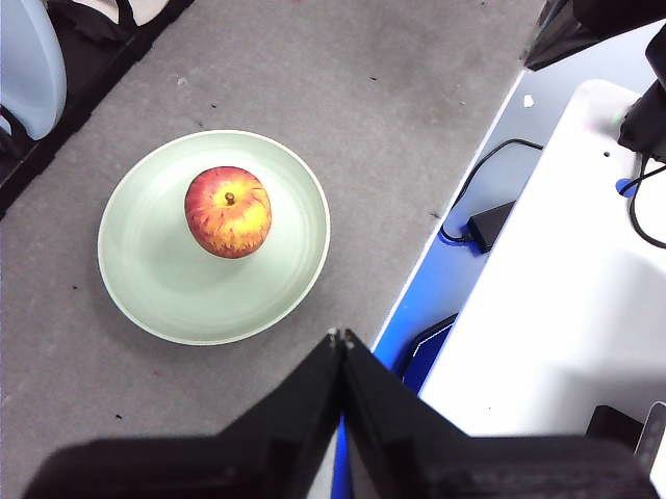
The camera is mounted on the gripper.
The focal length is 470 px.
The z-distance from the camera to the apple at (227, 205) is 14.6 inches.
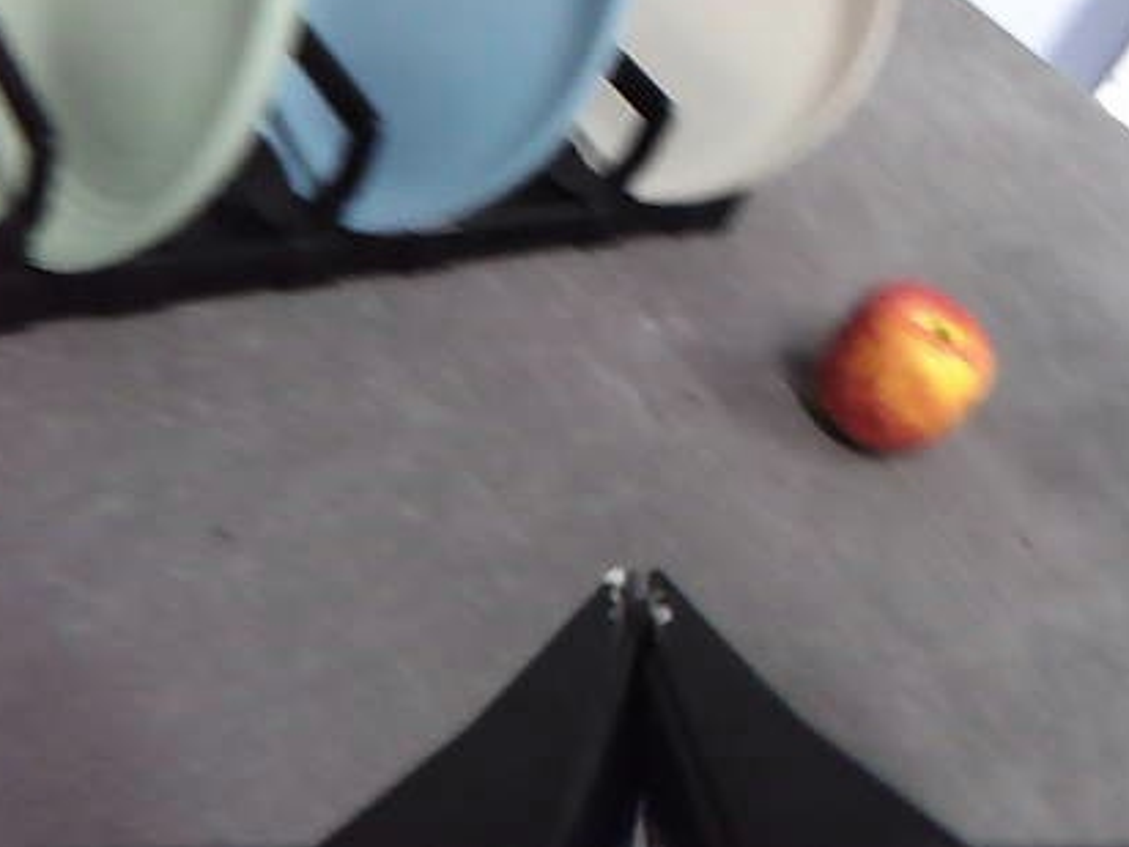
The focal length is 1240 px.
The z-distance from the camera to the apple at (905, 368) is 21.0 inches.
